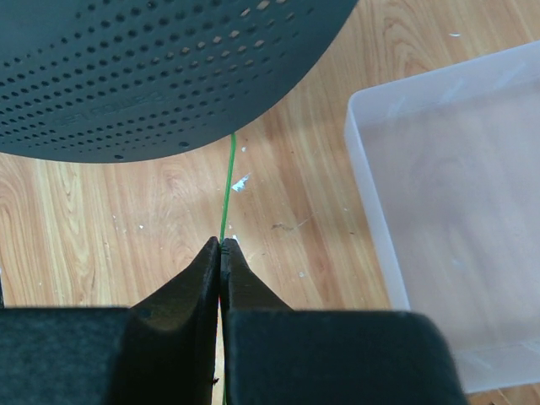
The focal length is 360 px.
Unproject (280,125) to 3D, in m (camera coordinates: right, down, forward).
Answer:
(0.008, -0.060, 0.282)

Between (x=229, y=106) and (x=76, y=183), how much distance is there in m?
0.24

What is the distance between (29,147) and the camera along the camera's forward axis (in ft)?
0.46

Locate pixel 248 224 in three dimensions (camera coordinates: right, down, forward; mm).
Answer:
(-17, 16, 275)

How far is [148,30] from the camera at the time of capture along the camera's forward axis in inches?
3.46

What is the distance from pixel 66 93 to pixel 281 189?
0.18 meters

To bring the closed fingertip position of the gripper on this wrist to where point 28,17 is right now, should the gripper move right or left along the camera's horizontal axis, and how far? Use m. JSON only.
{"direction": "left", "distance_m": 0.041}

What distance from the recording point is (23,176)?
306mm

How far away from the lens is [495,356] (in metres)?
0.23

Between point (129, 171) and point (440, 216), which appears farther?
point (129, 171)

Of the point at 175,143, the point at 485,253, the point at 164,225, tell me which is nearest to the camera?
the point at 175,143

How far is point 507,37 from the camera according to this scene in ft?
0.89

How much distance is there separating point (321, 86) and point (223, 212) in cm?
12.3

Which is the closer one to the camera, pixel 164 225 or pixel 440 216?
pixel 440 216

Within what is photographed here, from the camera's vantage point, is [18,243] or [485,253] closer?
[485,253]

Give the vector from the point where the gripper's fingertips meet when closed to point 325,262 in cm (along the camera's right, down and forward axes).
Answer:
(5.8, 2.4, 11.6)

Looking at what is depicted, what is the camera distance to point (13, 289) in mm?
292

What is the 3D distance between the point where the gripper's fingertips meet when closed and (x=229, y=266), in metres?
0.04

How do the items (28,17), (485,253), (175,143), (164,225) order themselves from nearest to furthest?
(28,17)
(175,143)
(485,253)
(164,225)

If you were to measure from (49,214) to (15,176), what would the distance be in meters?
0.05

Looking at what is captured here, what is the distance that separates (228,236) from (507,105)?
0.704 ft

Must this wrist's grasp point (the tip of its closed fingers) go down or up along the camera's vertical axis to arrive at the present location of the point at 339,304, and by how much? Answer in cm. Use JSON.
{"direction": "down", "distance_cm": 5.3}

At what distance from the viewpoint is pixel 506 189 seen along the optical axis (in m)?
0.26

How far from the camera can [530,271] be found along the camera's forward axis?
247 mm

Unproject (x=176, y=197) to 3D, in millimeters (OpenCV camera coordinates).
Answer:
(-75, -4, 285)

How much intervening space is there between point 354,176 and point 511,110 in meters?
0.11

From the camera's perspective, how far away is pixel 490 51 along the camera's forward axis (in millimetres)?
271
